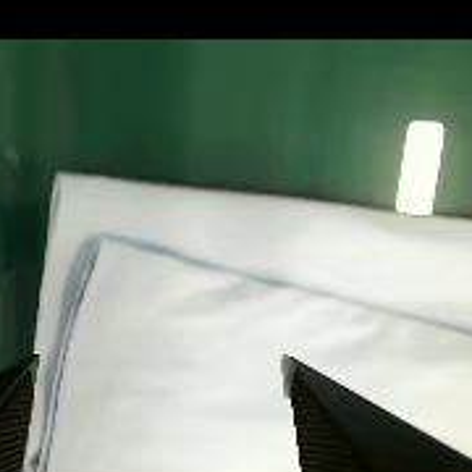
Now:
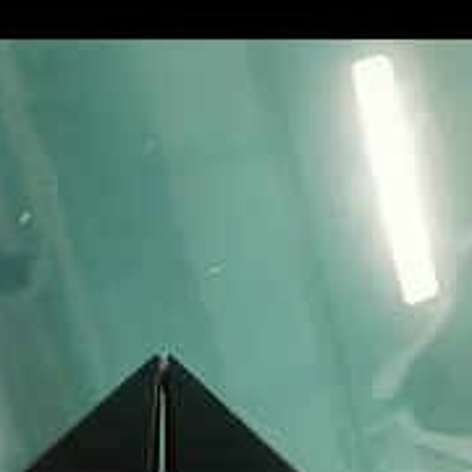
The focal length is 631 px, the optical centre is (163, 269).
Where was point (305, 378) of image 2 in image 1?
out of view
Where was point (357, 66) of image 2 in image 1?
out of view
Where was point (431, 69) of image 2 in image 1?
out of view
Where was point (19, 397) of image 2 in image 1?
out of view
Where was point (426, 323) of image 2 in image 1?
out of view
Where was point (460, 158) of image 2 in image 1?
out of view
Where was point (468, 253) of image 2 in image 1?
out of view
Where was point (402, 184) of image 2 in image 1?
out of view
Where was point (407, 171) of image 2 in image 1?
out of view
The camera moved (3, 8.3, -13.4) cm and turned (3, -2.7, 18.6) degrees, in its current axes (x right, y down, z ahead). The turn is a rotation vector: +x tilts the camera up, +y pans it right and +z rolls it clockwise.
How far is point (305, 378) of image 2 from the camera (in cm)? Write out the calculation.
Same point in image 1: out of view, so can't triangulate
Estimated depth ≈ 48.2 cm
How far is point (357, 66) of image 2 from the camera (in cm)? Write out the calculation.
Same point in image 1: out of view, so can't triangulate
Estimated depth ≈ 47.2 cm
